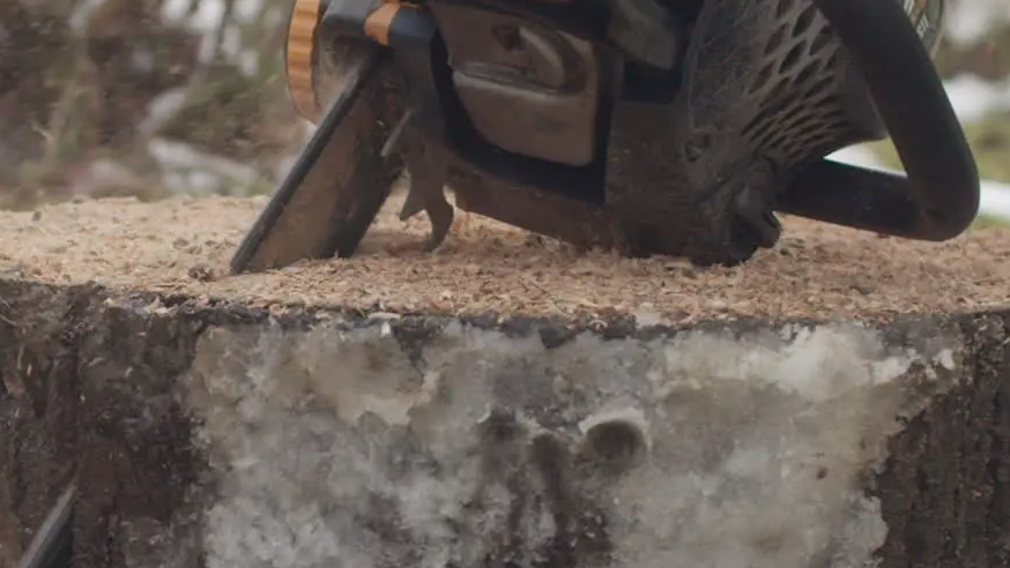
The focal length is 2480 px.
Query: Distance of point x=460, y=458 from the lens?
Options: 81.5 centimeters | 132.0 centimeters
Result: 132.0 centimeters
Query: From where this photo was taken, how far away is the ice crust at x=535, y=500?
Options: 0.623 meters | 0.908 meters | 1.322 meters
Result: 1.322 meters
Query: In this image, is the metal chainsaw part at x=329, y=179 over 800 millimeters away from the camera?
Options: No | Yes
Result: Yes
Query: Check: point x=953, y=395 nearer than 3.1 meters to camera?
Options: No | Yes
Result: Yes
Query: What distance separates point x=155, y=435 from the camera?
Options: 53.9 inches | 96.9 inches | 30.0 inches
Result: 53.9 inches
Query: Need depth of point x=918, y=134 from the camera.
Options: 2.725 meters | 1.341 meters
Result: 1.341 meters
